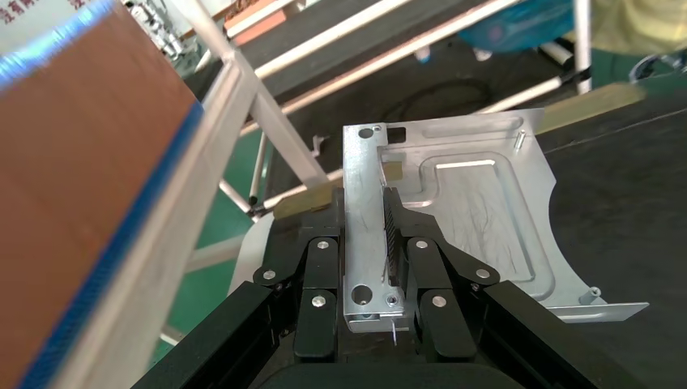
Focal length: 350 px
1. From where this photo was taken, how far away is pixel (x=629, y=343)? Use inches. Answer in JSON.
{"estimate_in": 9.4}
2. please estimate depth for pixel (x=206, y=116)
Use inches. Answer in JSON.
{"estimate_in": 12.2}
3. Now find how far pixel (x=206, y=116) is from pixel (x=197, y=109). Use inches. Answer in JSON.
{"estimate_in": 0.9}
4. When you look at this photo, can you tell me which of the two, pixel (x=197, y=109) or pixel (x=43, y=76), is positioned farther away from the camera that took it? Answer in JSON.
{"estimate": "pixel (x=197, y=109)"}
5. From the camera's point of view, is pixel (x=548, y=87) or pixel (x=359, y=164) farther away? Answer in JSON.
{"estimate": "pixel (x=548, y=87)"}
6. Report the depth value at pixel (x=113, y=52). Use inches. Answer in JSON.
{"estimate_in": 8.0}
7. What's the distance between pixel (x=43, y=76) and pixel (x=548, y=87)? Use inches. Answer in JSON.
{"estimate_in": 42.3}
